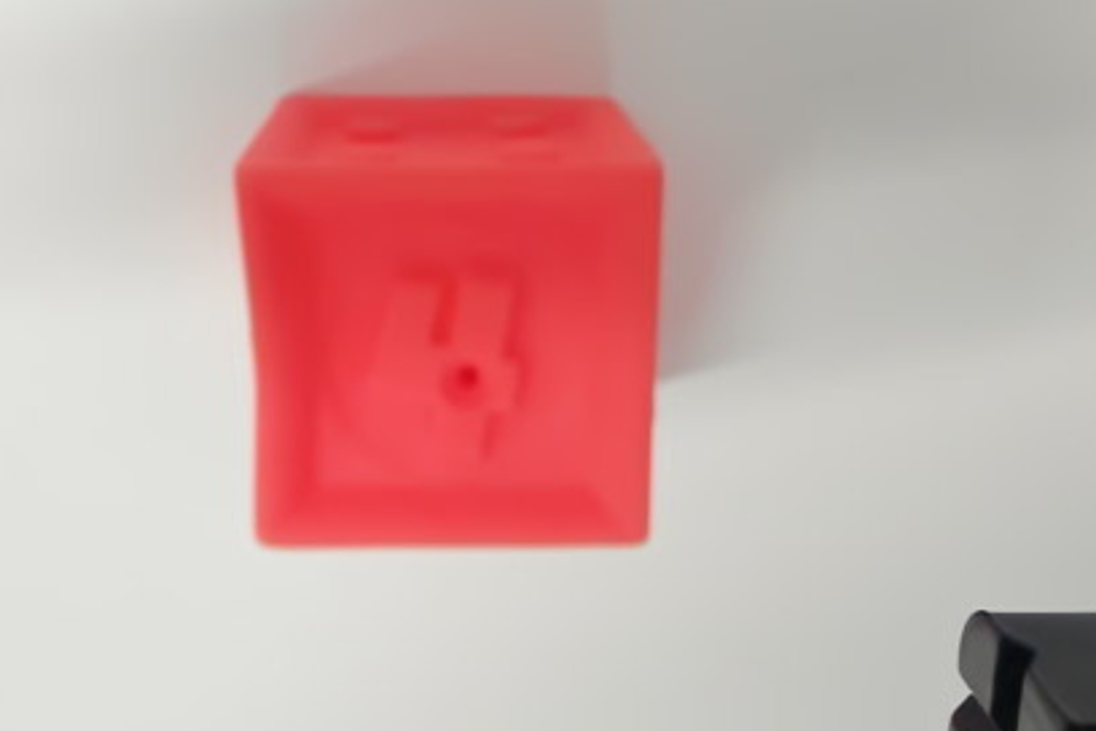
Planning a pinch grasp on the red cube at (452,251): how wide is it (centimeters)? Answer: Just about 5.3 centimeters.
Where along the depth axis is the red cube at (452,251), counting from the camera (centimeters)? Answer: 17.6 centimeters, roughly.
